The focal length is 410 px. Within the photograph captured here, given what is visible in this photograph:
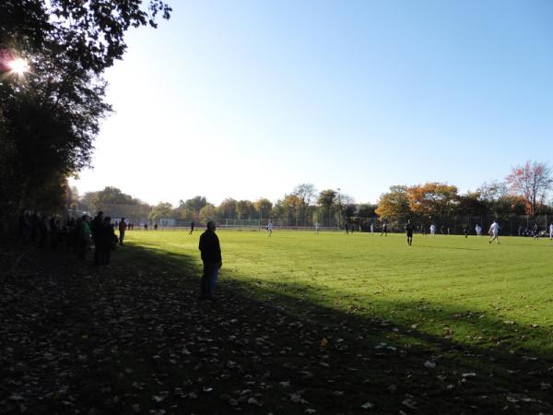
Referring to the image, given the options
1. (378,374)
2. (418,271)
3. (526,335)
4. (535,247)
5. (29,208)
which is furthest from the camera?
(29,208)

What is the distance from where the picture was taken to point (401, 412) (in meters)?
4.56

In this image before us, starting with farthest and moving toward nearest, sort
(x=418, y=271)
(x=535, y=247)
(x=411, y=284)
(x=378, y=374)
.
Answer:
1. (x=535, y=247)
2. (x=418, y=271)
3. (x=411, y=284)
4. (x=378, y=374)

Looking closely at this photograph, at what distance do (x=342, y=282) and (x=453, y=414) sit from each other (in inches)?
358

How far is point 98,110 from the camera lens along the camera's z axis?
32062 millimetres

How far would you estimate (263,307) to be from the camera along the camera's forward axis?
10.3 m

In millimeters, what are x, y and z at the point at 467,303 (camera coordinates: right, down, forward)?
(4593, 2313, 9914)

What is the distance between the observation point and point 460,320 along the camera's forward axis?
847 centimetres

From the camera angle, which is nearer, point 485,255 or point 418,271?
point 418,271

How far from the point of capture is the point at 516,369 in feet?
19.4

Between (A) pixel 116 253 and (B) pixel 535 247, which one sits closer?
(A) pixel 116 253

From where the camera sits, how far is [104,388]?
207 inches

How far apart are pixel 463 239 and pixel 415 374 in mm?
45910

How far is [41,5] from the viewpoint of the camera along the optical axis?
1052cm

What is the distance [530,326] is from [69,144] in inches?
1223

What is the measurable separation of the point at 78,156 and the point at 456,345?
105 feet

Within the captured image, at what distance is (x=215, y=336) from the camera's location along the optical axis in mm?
7832

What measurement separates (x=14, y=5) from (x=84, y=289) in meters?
7.86

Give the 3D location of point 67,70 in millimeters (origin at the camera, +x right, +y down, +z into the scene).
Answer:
(-13765, -9025, 27219)

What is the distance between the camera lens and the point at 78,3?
10422 mm

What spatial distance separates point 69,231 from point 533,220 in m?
73.2

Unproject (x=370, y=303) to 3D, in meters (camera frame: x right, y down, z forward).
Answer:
(2.36, 2.40, 10.30)

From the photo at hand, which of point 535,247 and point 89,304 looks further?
point 535,247
